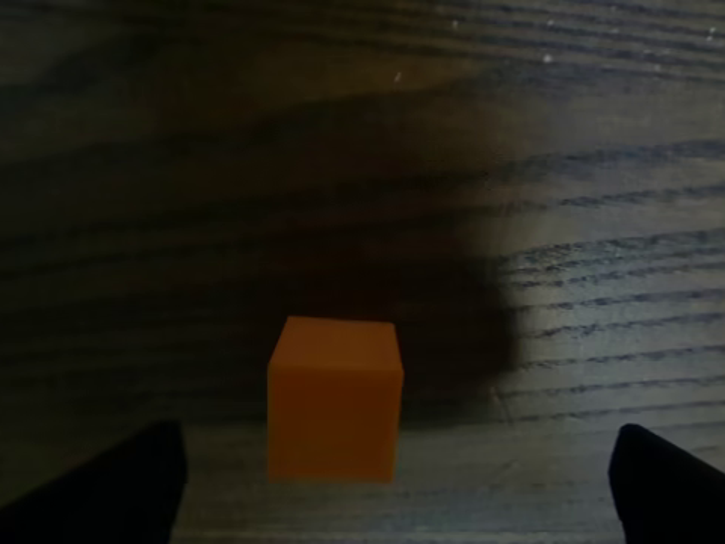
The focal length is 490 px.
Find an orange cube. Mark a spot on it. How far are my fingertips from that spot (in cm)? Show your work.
Where the fingertips would meet: pixel (393, 453), depth ~ 9.7 cm
Orange cube: pixel (334, 396), depth ~ 9.4 cm
Forward = object depth - fingertip depth = 9.4 - 9.7 = -0.3 cm
Right of the fingertips ~ -1.1 cm
Down from the fingertips ~ -1.2 cm
Distance = sqrt(forward**2 + right**2 + down**2) = sqrt((-0.3)**2 + (-1.1)**2 + (-1.2)**2) = 1.7 cm
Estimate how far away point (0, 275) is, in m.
0.110
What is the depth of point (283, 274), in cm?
11.4
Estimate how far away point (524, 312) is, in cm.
12.0
